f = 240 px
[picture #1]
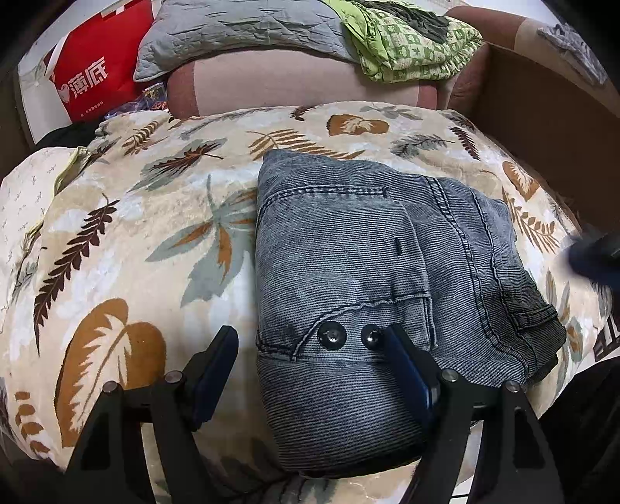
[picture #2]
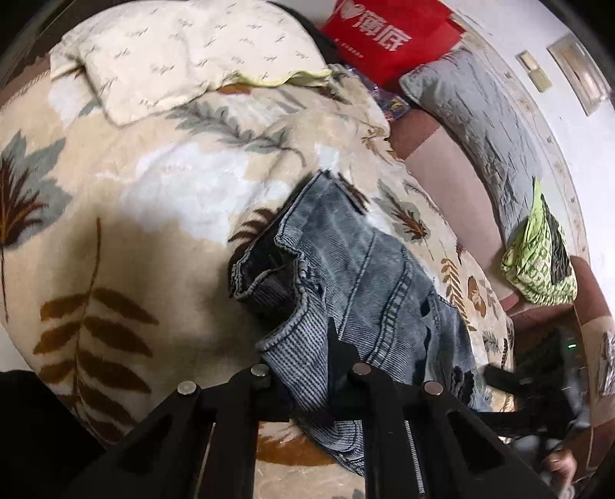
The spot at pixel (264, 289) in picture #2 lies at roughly 0.113 meters from the camera.
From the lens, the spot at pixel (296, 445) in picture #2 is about 0.113 meters away.
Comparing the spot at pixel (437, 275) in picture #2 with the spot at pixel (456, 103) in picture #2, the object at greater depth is the spot at pixel (456, 103) in picture #2.
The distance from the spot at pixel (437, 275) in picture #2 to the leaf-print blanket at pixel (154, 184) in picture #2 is 0.371 meters.
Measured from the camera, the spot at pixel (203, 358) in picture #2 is 0.106 meters away.
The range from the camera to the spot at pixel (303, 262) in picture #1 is 0.126 meters.
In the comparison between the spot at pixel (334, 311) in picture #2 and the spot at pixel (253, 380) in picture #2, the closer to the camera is the spot at pixel (253, 380) in picture #2.
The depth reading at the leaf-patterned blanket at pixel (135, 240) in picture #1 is 0.194 meters.
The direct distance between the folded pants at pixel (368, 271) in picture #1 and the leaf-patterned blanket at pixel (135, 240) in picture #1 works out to 0.220 meters.
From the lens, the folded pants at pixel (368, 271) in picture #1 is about 0.123 meters away.
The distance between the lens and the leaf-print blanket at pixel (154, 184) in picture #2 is 0.118 meters.
